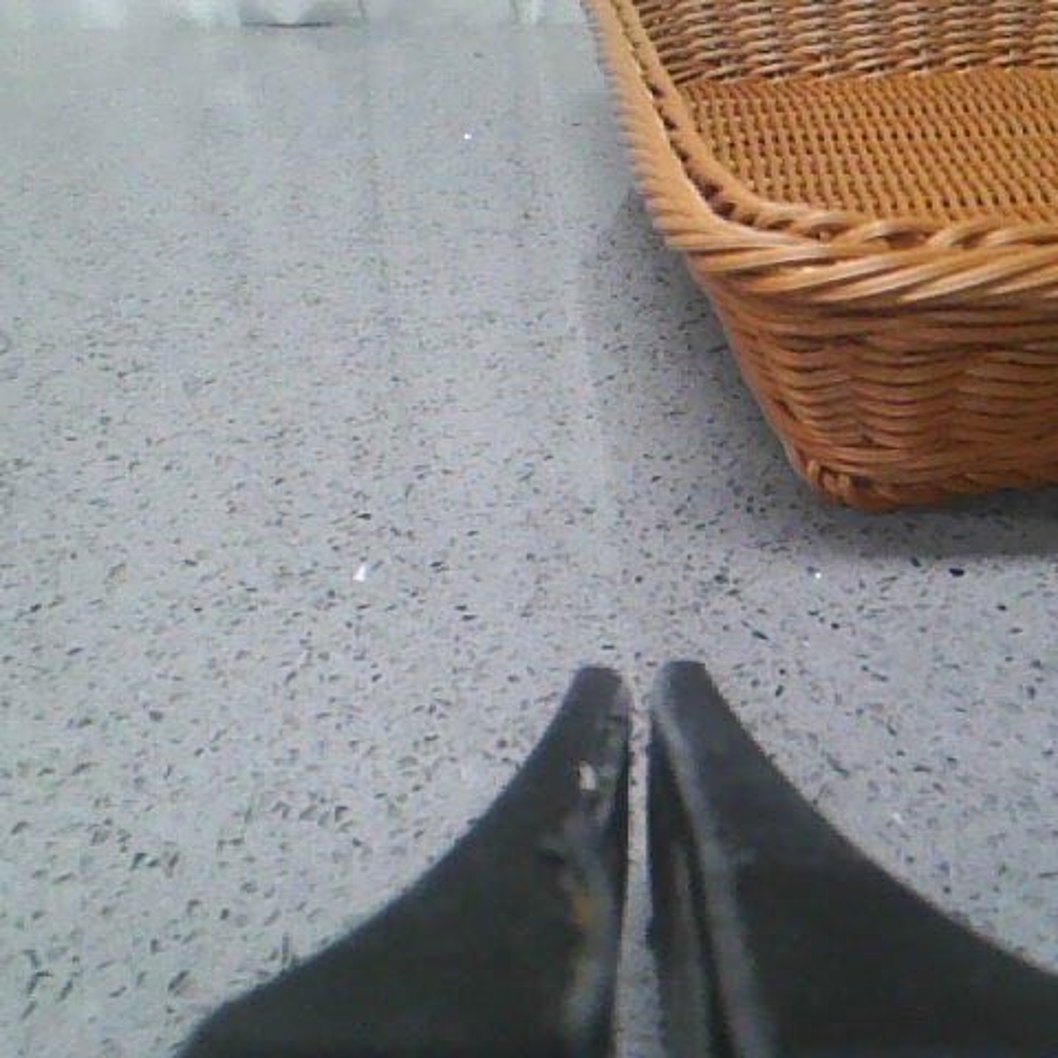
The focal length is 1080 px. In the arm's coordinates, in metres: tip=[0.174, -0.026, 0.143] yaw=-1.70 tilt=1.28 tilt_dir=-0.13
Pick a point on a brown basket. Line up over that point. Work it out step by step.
Brown basket: pixel (1010, 243)
Spot straight below the gripper: (621, 993)
Offset right in the image ≈ 0.058 m
Offset up in the image ≈ 0.084 m
Image right, in the arm's axes = (cos(yaw), sin(yaw)) = (cos(-1.70), sin(-1.70)) = (-0.129, -0.992)
Image up, in the arm's axes = (-sin(yaw), cos(yaw)) = (0.992, -0.129)
Move = offset right × image right + offset up × image up = 0.058 × (-0.129, -0.992) + 0.084 × (0.992, -0.129) = (0.076, -0.068) m
Target = tip + move = (0.174, -0.026) + (0.076, -0.068) = (0.250, -0.094) m
Length of the move = √(0.076² + (-0.068)²) = 0.102 m
Lined up already (within 0.02 m)? 0.102 ≥ 0.02, so no
